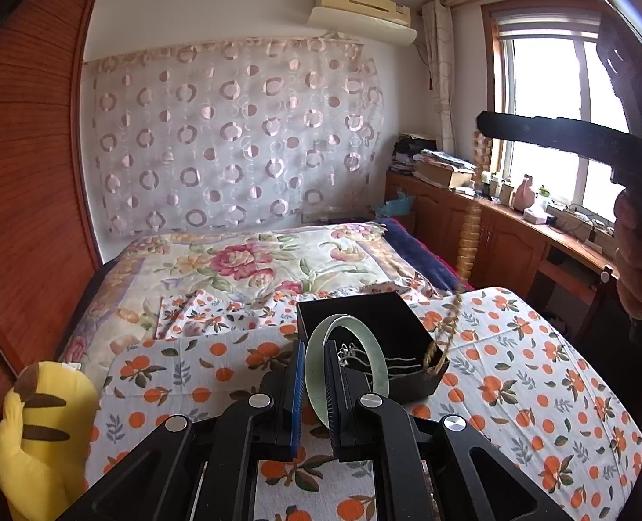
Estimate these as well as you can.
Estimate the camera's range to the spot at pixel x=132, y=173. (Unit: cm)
157.2
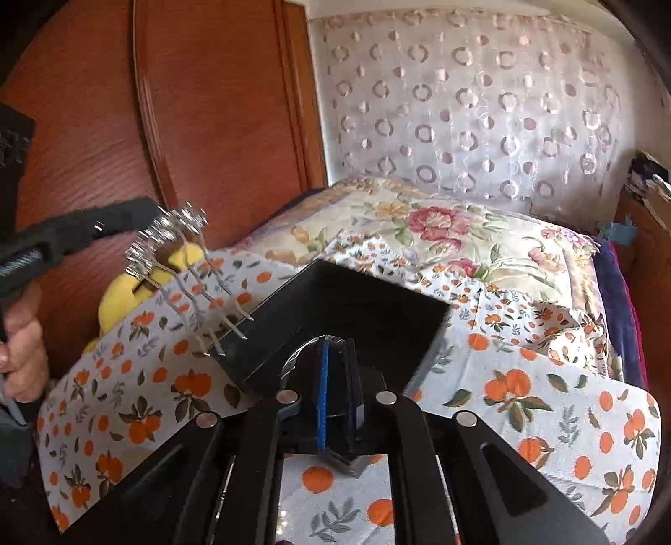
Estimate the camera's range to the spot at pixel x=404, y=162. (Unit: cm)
181.5
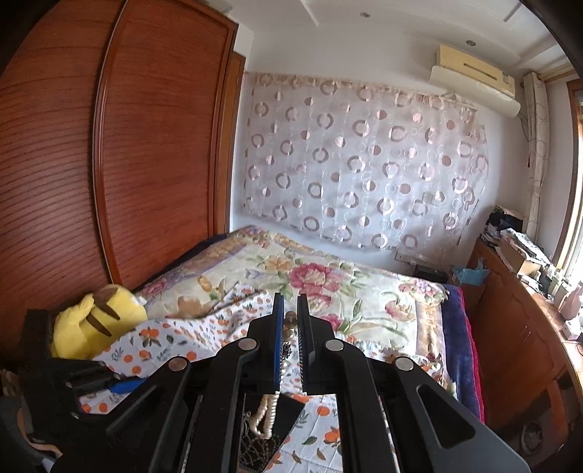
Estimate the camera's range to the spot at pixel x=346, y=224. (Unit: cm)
199.8
